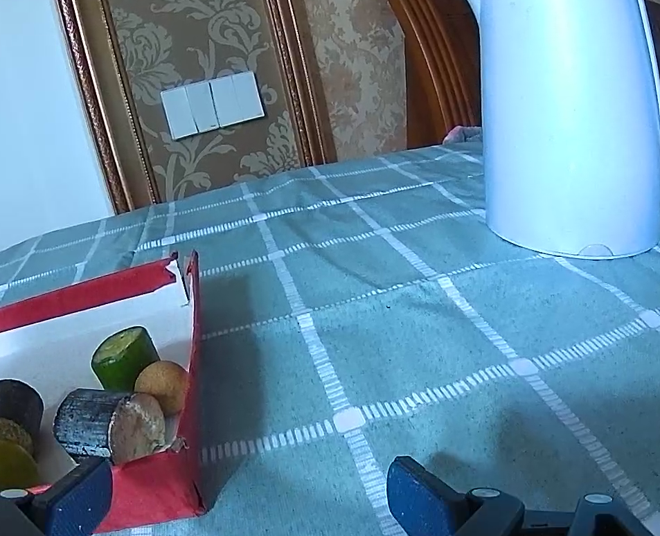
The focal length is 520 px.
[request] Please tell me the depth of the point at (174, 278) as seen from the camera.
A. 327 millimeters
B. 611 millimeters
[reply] A. 327 millimeters
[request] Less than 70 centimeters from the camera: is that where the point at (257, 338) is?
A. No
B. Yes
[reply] B. Yes
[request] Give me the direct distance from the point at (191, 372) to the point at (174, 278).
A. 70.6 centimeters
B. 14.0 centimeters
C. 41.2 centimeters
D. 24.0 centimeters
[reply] B. 14.0 centimeters
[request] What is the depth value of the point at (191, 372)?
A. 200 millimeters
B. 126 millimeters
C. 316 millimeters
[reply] A. 200 millimeters
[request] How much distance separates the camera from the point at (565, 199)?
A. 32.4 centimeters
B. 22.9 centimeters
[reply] A. 32.4 centimeters
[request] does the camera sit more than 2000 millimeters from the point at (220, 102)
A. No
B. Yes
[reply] A. No
